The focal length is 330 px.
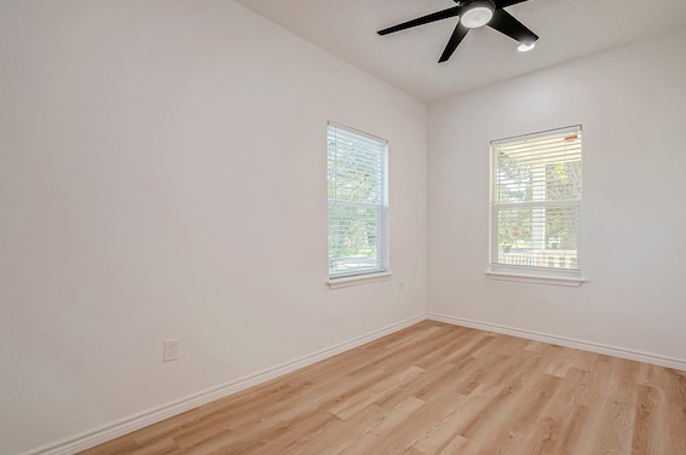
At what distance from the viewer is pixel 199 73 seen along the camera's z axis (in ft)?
7.21

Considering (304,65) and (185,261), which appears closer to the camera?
(185,261)

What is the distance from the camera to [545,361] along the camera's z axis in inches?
112

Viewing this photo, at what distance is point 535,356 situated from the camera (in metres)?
2.95

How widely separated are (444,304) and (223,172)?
310 cm

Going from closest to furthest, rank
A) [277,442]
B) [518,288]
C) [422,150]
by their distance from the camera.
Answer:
[277,442] → [518,288] → [422,150]

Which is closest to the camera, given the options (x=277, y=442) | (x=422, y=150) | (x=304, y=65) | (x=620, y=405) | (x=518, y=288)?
(x=277, y=442)

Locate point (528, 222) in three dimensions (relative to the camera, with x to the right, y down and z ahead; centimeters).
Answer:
(202, -6, 353)

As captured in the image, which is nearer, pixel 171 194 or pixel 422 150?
pixel 171 194

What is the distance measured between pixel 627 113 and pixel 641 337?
1996mm

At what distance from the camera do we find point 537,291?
341cm

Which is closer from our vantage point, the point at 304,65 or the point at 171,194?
the point at 171,194

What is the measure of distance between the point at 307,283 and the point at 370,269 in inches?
36.7

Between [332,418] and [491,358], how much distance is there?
66.1 inches

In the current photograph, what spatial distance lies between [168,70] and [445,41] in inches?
86.8

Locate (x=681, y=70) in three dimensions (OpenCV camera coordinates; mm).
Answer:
(2806, -1296, 2685)

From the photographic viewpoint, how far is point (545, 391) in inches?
90.5

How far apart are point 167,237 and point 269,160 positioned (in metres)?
0.94

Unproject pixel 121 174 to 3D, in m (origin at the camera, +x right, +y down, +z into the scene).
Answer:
(-1.25, -0.30, 1.87)

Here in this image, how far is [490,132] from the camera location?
373cm

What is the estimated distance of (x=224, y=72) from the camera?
2.32 metres

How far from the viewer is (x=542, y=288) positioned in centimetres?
338

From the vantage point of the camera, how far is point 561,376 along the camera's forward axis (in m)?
2.53
